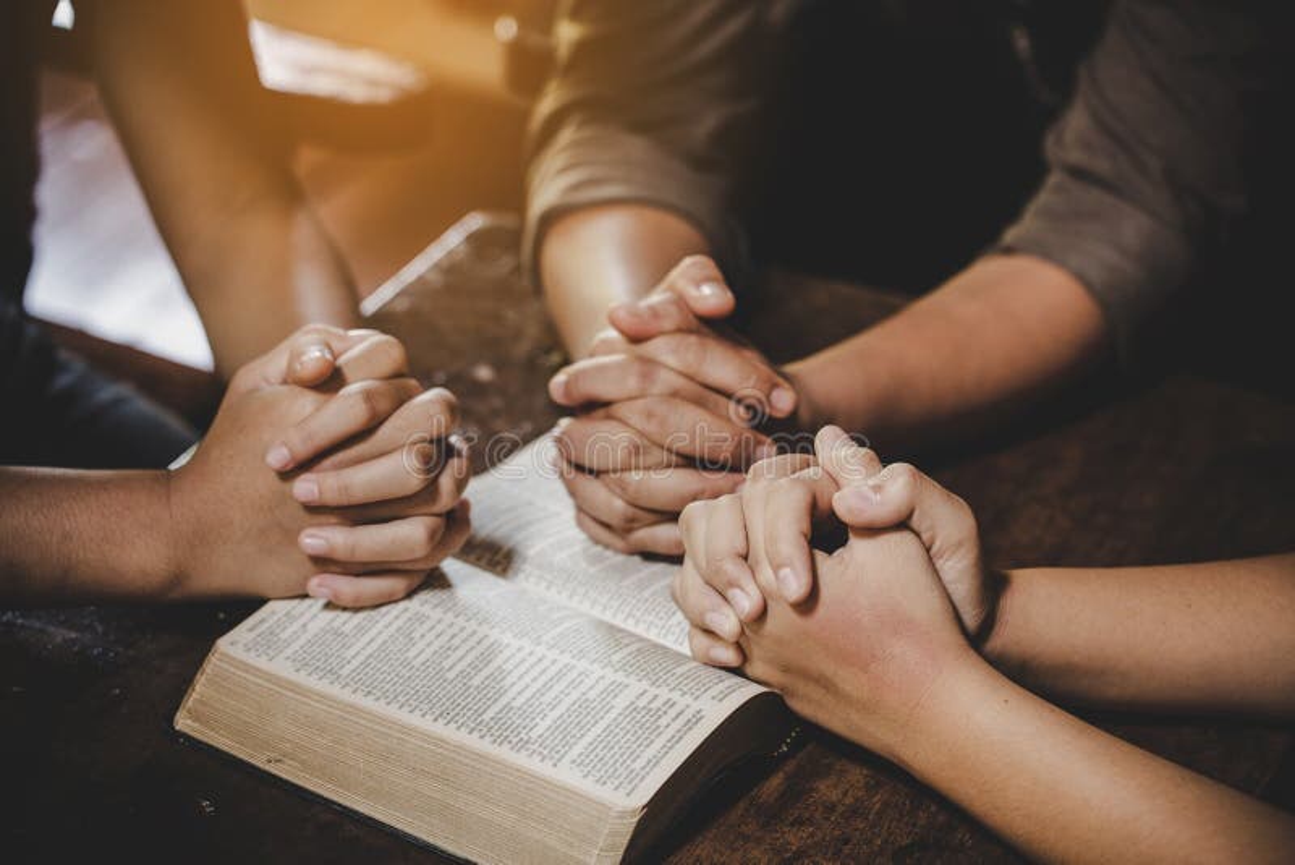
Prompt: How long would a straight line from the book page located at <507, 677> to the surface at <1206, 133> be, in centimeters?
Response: 48.5 cm.

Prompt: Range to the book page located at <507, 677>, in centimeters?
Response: 52.7 cm.

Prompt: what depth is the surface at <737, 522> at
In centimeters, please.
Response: 53.7 cm.

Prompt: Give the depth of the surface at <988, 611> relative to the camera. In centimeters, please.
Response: 54.2 cm.

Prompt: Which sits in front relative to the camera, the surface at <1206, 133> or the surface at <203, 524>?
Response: The surface at <203, 524>.

